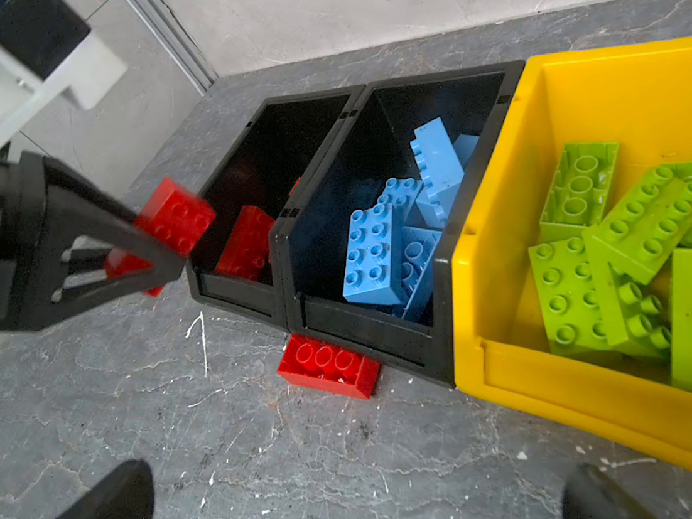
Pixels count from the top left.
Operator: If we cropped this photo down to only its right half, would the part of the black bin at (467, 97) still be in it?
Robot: yes
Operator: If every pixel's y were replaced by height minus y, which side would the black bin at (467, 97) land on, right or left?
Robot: right
